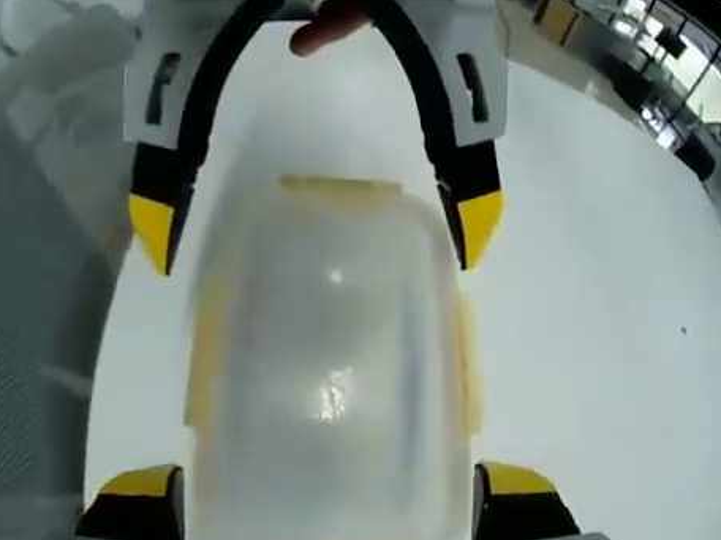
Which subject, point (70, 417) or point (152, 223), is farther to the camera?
point (70, 417)

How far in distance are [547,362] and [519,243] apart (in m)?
0.102

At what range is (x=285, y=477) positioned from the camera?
0.159m

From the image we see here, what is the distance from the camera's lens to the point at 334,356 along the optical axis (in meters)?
0.198

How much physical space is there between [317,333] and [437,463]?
0.364ft

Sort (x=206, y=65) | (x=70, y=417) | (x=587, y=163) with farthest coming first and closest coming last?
(x=587, y=163)
(x=70, y=417)
(x=206, y=65)

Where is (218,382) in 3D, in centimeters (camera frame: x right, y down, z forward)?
(-8.4, 6.6, 17.8)

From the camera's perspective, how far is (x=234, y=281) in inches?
8.29

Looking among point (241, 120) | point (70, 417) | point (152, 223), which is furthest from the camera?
point (241, 120)

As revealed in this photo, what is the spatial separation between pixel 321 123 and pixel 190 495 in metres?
0.317

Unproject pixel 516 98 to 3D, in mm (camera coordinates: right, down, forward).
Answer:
(230, -254, 405)

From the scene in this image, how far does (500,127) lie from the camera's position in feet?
0.376

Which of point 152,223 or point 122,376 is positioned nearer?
point 152,223

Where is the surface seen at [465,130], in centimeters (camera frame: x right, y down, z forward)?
(4.0, -5.3, 11.5)

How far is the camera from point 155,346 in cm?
18.1

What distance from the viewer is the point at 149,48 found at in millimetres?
73

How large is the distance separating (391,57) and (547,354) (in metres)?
0.405

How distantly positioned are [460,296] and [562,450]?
5.63 inches

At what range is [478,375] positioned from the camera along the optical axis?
0.677 feet

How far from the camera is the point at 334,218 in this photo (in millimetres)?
246

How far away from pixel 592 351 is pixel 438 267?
0.518ft

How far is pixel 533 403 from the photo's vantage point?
20.3cm

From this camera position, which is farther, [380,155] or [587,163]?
[587,163]
